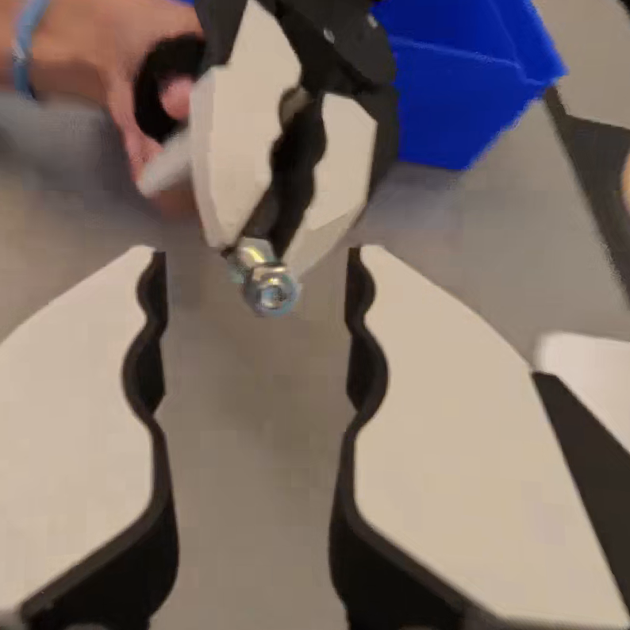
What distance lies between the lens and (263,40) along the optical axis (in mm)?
207

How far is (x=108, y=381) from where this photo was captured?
0.09m

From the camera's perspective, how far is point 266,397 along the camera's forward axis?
33.8 centimetres

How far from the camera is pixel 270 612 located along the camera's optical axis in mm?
282

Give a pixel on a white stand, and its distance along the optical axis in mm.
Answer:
[169, 168], 205 mm

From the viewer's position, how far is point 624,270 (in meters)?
0.50

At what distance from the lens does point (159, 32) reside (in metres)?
0.26

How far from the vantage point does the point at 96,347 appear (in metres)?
0.09

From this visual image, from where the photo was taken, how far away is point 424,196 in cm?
47.2

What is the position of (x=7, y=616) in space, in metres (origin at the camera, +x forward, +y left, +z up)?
(0.060, 0.030, -0.029)
